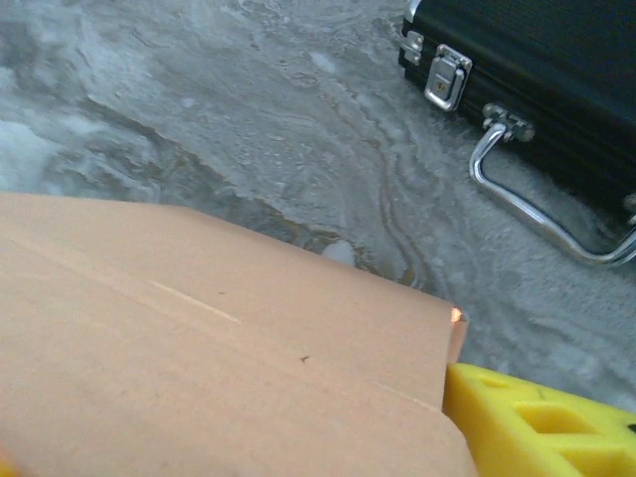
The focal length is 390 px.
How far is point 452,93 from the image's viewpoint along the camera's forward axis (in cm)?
25.6

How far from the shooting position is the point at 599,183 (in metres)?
0.22

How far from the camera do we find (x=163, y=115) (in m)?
0.30

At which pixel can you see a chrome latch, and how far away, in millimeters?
(446, 79), 250 millimeters

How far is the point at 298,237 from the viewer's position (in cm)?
23.8

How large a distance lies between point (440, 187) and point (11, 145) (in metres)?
0.32

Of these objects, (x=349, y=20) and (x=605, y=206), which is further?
(x=349, y=20)

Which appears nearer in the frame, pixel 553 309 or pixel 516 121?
pixel 553 309

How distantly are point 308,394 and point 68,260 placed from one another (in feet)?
0.24

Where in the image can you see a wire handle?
[537, 213]

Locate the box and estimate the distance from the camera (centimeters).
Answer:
[200, 348], 7.6 centimeters

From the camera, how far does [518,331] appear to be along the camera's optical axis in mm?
204

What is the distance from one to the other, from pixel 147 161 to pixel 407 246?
7.48 inches

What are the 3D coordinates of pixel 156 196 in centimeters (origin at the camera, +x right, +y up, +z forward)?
(-10.9, 2.9, 25.9)

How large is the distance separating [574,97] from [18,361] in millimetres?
251

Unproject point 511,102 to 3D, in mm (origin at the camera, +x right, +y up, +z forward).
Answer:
(115, 82, 231)

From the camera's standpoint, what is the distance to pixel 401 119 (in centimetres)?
28.3

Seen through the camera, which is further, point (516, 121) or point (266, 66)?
point (266, 66)

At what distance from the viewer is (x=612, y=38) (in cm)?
21.8

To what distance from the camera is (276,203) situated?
0.25 m
